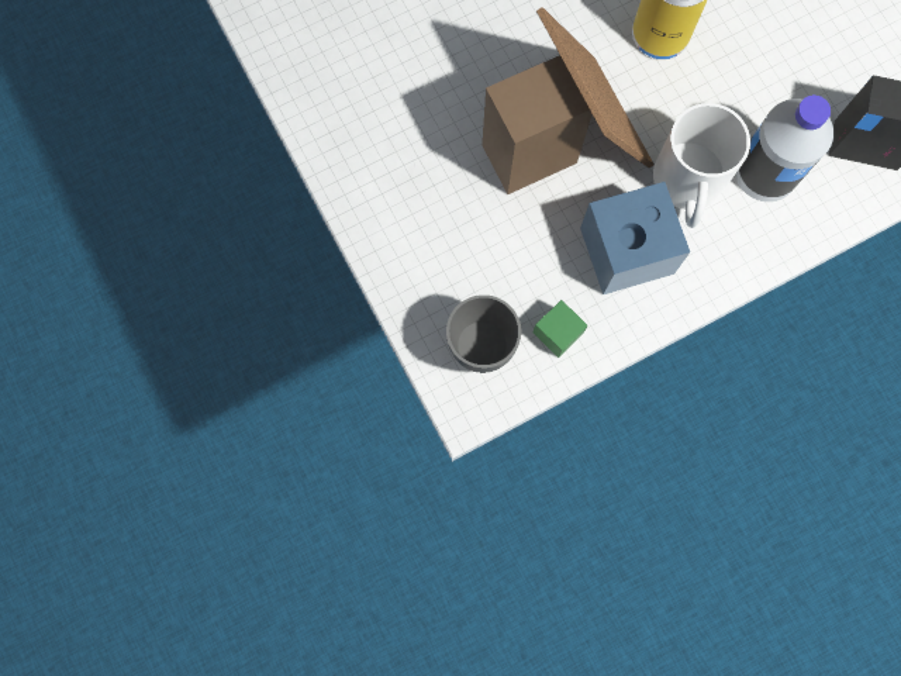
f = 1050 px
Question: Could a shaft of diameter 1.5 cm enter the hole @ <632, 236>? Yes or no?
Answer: yes

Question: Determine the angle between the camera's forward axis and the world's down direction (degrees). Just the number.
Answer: 13

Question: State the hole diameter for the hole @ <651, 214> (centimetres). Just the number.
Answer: 1.7

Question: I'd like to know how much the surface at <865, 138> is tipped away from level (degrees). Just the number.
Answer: 90

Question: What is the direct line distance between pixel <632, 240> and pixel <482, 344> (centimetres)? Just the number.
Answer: 18.9

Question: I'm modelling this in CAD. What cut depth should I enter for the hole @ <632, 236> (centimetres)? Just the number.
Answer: 1.7

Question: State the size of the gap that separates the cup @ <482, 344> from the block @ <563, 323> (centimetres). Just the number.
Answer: 2.1

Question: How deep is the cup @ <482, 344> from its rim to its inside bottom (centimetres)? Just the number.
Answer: 6.6

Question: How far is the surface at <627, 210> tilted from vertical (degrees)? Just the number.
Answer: 90

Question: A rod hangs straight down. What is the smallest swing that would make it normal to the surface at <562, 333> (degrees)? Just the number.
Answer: 0

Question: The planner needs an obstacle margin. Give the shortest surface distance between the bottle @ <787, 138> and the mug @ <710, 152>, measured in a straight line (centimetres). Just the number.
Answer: 1.1

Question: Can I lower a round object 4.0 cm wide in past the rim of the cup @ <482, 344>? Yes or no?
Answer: yes

